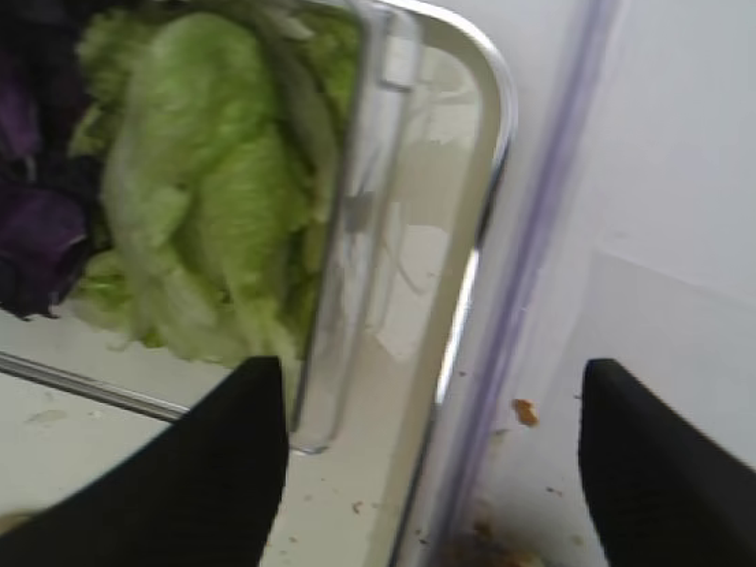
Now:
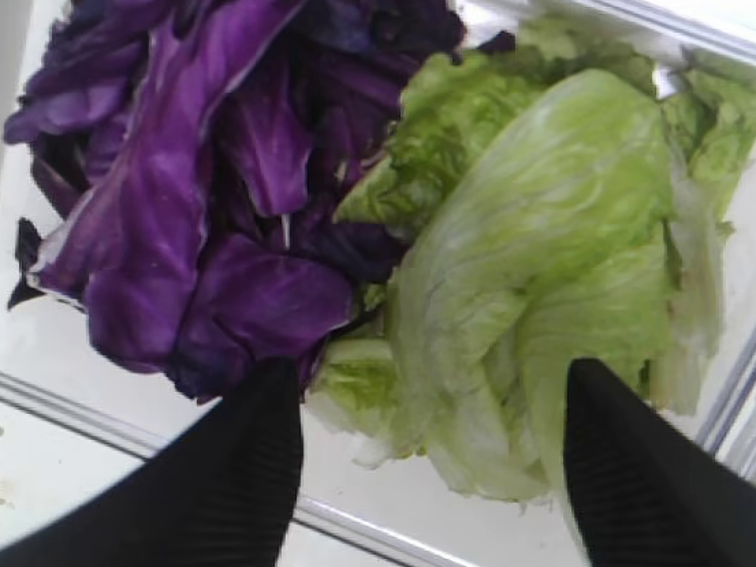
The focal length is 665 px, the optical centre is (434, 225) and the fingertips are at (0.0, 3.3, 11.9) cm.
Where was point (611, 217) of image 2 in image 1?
[225, 119]
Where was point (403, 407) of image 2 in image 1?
[134, 298]
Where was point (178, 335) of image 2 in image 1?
out of view
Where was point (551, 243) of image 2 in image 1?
[182, 143]
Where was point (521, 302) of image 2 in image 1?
[184, 194]
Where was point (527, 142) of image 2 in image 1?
[152, 69]
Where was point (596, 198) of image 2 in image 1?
[206, 105]
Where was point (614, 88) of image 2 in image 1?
[213, 24]
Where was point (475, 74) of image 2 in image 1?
[125, 26]
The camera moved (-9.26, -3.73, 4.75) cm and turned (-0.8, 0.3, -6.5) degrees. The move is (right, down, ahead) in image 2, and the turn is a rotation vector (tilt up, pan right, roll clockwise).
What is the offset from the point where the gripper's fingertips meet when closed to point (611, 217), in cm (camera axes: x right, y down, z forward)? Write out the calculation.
In image 1: (225, 119)
Lens distortion: small
With the camera's turn undone = (225, 119) rotated by (0.8, -0.3, 6.5) degrees = (235, 86)
Disparity in x = 235 - 611 = -376 px
Pixels from centre = 235 - 434 = -199 px
Depth = (focal length · move right - pixels from centre · move ahead) / disparity = (665 · (-9.26) - (-199) · 4.75) / (-376) = (-6157.9 - (-945.25)) / (-376) = -5212.65 / (-376) = 13.9 cm
Right of the camera = (x - centre x) · depth / focal length = (611 - 434) · 13.9 / 665 = 3.7 cm
Down from the camera = (y - centre y) · depth / focal length = (217 - 225) · 13.9 / 665 = -0.2 cm
From the fingertips = (right, down, depth) - fingertips = (3.7, -0.2, 13.9) - (0.0, 3.3, 11.9) = (3.7, -3.5, 2.0) cm
Would the fingertips close on that exact spot? no
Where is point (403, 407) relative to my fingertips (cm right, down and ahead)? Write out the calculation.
In image 1: (134, 298)
Lens distortion: small
With the camera's turn undone = (134, 298) rotated by (0.8, -0.3, 6.5) degrees = (124, 254)
Disparity in x = 124 - 403 = -279 px
Pixels from centre = 124 - 434 = -310 px
Depth = (focal length · move right - pixels from centre · move ahead) / disparity = (665 · (-9.26) - (-310) · 4.75) / (-279) = (-6157.9 - (-1472.5)) / (-279) = -4685.4 / (-279) = 16.8 cm
Right of the camera = (x - centre x) · depth / focal length = (403 - 434) · 16.8 / 665 = -0.8 cm
Down from the camera = (y - centre y) · depth / focal length = (407 - 225) · 16.8 / 665 = 4.6 cm
From the fingertips = (right, down, depth) - fingertips = (-0.8, 4.6, 16.8) - (0.0, 3.3, 11.9) = (-0.8, 1.3, 4.9) cm
Would the fingertips close on that exact spot? no
